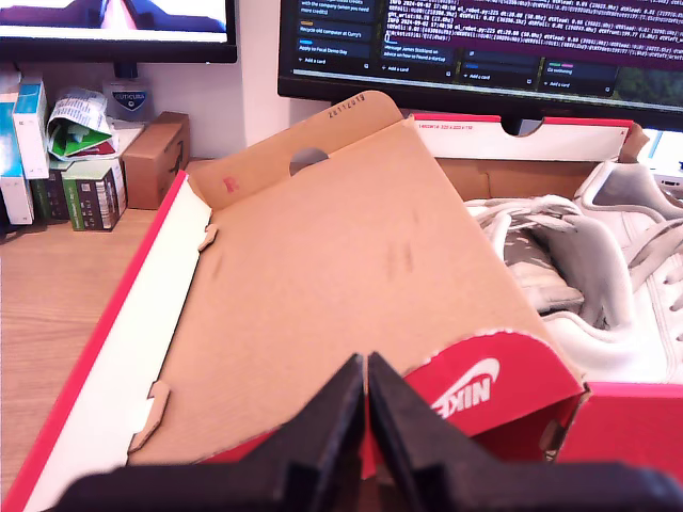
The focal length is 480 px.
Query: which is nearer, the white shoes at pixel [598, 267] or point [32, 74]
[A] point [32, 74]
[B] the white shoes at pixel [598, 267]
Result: [B] the white shoes at pixel [598, 267]
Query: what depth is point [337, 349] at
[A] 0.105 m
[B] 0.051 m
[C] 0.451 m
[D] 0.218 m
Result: [D] 0.218 m
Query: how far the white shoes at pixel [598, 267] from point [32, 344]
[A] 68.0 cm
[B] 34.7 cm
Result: [B] 34.7 cm
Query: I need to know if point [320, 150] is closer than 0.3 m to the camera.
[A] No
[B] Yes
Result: [A] No
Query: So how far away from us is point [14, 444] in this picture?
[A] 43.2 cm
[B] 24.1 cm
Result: [B] 24.1 cm
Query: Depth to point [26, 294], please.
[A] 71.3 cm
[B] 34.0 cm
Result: [B] 34.0 cm
